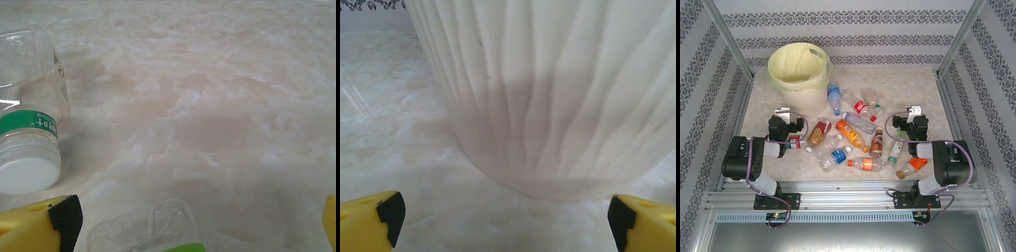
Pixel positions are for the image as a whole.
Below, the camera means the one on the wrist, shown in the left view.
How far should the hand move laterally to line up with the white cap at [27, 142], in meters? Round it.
It's 0.11m to the left.
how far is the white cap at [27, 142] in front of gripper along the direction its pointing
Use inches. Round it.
Approximately 3in.
